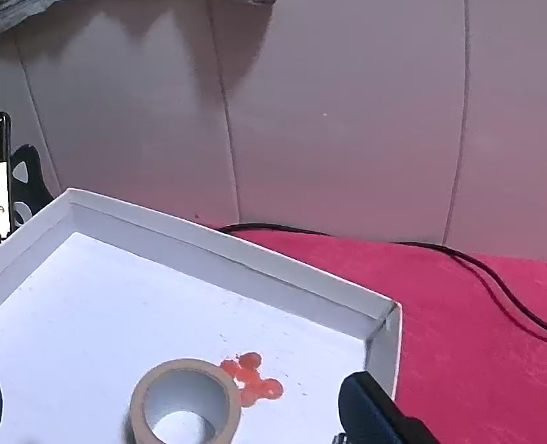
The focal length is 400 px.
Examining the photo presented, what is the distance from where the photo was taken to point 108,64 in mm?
311

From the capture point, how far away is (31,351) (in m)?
0.205

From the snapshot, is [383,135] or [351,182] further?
[351,182]

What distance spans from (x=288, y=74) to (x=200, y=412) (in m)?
0.247

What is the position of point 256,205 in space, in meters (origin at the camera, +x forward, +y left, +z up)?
(0.369, 0.015, 0.015)

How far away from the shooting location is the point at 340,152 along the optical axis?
1.080 ft

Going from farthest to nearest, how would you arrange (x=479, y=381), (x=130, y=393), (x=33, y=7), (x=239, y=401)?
(x=33, y=7), (x=479, y=381), (x=130, y=393), (x=239, y=401)

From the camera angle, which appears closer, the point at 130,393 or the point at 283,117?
the point at 130,393

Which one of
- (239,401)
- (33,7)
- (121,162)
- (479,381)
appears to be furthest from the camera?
(121,162)

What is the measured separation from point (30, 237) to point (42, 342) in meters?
0.078

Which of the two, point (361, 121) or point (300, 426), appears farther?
point (361, 121)

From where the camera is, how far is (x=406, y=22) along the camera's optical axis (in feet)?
0.863

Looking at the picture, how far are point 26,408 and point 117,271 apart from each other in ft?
0.398

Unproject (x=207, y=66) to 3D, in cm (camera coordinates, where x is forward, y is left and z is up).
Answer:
(30.5, 4.8, 12.6)

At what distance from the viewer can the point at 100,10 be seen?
28.5 cm

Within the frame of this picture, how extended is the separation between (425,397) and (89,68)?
371 mm

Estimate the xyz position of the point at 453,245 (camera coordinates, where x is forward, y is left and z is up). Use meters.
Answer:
(0.355, -0.172, -0.019)

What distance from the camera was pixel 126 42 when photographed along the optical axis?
0.299 metres

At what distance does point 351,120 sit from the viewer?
1.026 ft

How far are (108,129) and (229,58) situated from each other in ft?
0.449

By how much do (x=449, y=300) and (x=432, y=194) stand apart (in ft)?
0.297

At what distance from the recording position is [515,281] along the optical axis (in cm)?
31.7

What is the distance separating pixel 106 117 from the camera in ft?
1.118
